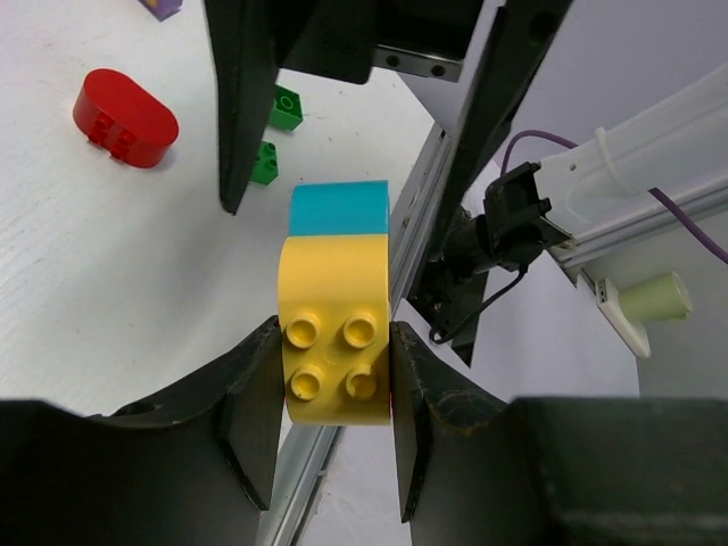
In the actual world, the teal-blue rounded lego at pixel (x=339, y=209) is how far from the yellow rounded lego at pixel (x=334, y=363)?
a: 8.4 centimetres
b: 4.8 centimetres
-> b
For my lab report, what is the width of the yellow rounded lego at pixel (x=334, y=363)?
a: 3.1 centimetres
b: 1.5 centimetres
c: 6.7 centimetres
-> a
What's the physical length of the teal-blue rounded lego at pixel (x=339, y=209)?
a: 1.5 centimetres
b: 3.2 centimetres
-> b
